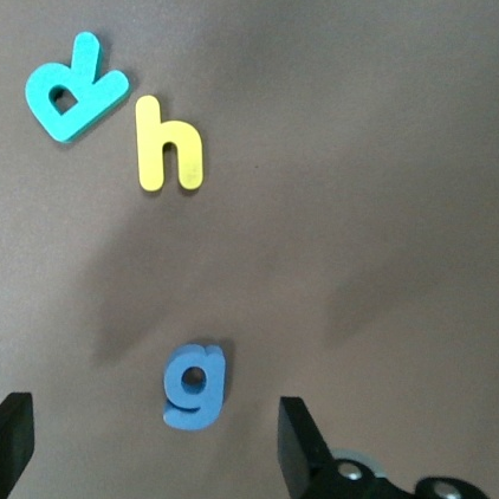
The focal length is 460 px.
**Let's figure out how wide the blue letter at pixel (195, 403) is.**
23 millimetres

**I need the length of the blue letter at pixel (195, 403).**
34 millimetres

